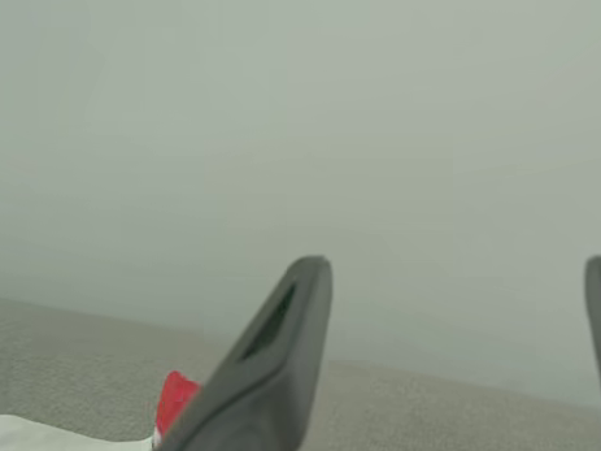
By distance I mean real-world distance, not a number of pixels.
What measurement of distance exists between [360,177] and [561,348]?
26.8 centimetres

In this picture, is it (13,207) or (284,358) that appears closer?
(284,358)

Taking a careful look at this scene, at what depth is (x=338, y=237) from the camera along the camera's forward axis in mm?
655

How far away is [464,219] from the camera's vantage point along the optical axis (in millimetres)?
606

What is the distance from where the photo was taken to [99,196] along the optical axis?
737mm

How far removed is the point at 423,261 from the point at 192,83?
0.289 meters

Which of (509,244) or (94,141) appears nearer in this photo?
(509,244)

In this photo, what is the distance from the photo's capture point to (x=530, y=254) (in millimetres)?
592

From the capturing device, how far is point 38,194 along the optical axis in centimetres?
76.3

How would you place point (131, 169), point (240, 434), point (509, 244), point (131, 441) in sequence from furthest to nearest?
point (131, 169) > point (509, 244) > point (131, 441) > point (240, 434)

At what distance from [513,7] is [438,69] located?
8.8 centimetres

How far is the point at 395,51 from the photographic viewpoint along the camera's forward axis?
59.2cm

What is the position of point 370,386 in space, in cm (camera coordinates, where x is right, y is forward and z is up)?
(5.0, 45.9, -11.7)

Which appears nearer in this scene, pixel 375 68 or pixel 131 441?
pixel 131 441

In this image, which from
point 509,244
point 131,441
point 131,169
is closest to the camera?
point 131,441

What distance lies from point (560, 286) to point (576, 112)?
0.171m

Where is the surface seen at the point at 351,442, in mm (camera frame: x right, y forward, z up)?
(30, 387, -132)

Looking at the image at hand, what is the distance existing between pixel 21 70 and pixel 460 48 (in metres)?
0.454

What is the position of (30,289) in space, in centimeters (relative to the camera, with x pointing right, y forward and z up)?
(-29.7, 79.8, -7.2)

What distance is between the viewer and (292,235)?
2.206 ft

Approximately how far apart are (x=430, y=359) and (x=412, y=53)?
31.0 centimetres

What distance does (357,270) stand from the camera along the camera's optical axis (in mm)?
657

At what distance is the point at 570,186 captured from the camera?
1.849ft
